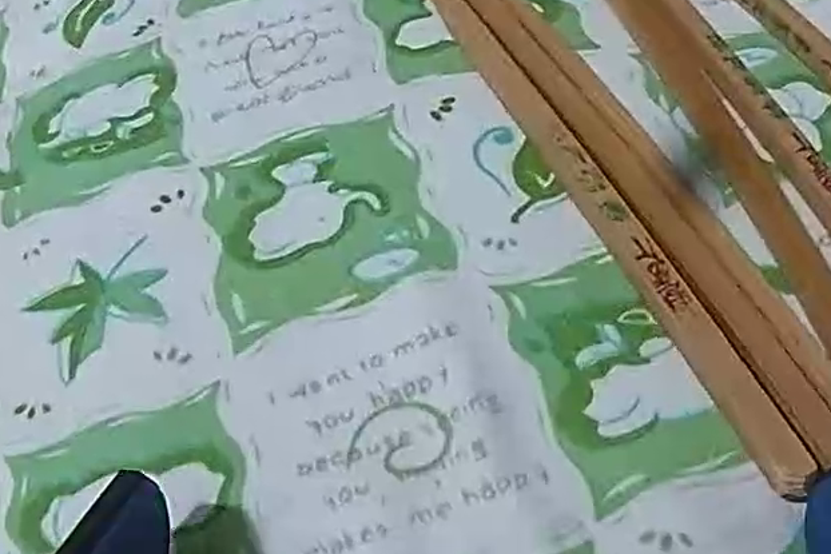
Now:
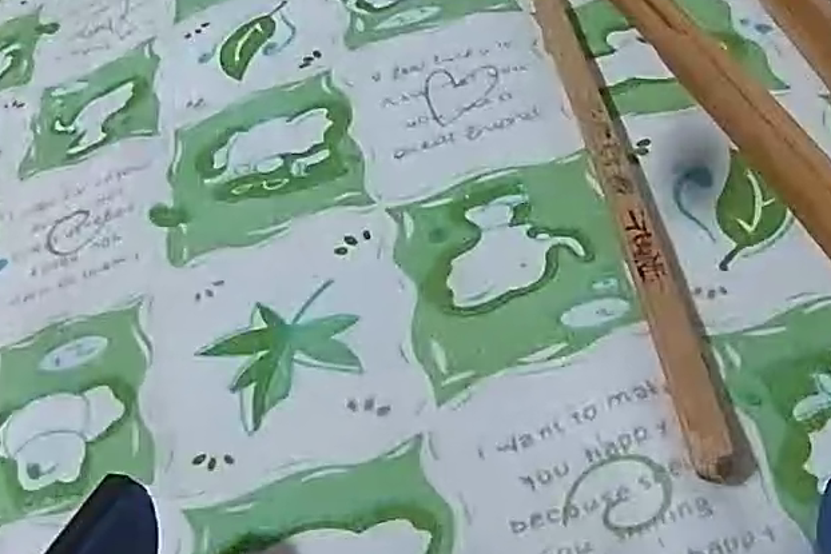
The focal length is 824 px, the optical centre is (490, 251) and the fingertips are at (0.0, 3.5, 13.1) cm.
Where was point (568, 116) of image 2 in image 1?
[378, 77]
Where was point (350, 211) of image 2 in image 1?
[167, 171]
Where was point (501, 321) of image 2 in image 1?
[298, 272]
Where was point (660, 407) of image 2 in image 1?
[442, 355]
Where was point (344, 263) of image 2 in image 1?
[157, 220]
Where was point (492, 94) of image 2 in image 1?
[309, 57]
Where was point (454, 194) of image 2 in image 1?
[264, 153]
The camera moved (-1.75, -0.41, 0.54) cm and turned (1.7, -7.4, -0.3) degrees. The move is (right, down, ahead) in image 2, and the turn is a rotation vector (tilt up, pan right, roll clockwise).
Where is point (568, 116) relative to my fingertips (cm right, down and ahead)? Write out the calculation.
Same point in image 1: (378, 77)
Lens distortion: small
Corrected for the turn = (378, 77) rotated by (-1.7, 7.4, 0.3) degrees = (486, 104)
Shift in x = 486 - 568 = -82 px
Pixels from centre = 486 - 490 = -4 px
Depth = (focal length * move right - pixels from centre * move ahead) / shift = (824 * (-1.75) - (-4) * 0.54) / (-82) = (-1442 - (-2.16)) / (-82) = -1439.84 / (-82) = 17.6 cm
Right of the camera = (x - centre x) * depth / focal length = (568 - 490) * 17.6 / 824 = 1.7 cm
Down from the camera = (y - centre y) * depth / focal length = (116 - 251) * 17.6 / 824 = -2.9 cm
Offset = (right, down, depth) - fingertips = (1.7, -2.9, 17.6) - (0.0, 3.5, 13.1) = (1.7, -6.4, 4.5) cm
If I closed now, would that point be between the fingertips? no
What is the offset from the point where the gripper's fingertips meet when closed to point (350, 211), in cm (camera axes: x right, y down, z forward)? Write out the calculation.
Same point in image 1: (167, 171)
Lens distortion: too large to triangulate
Depth ~ 16.3 cm
Right of the camera = (x - centre x) * depth / focal length = (350 - 490) * 16.3 / 824 = -2.8 cm
Down from the camera = (y - centre y) * depth / focal length = (211 - 251) * 16.3 / 824 = -0.8 cm
Offset = (right, down, depth) - fingertips = (-2.8, -0.8, 16.3) - (0.0, 3.5, 13.1) = (-2.8, -4.3, 3.2) cm
If I closed now, would that point be between the fingertips? no
